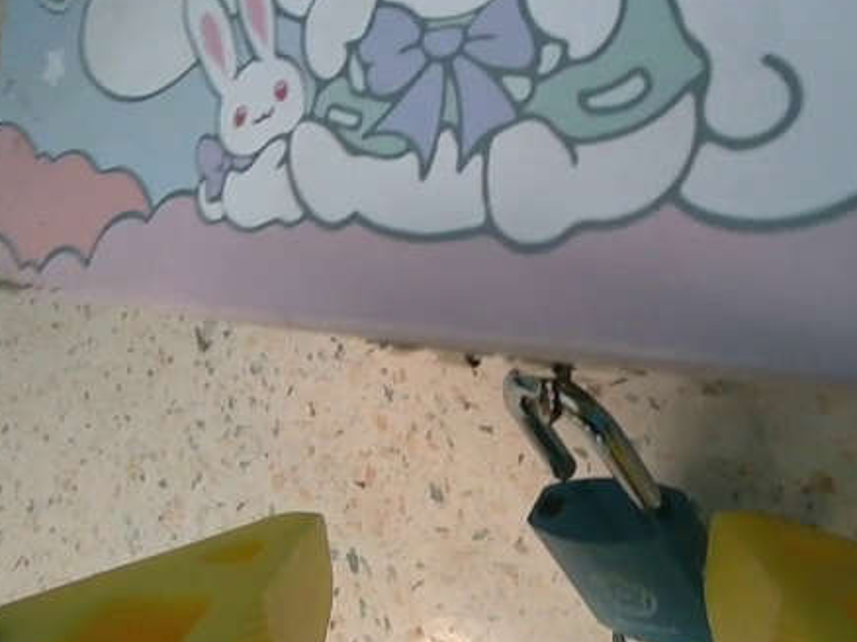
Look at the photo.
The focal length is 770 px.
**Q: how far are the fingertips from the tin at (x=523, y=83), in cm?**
Distance is 5.8 centimeters.

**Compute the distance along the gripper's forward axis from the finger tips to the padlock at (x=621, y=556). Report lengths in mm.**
That'd be 7 millimeters.

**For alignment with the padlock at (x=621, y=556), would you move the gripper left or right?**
The answer is right.

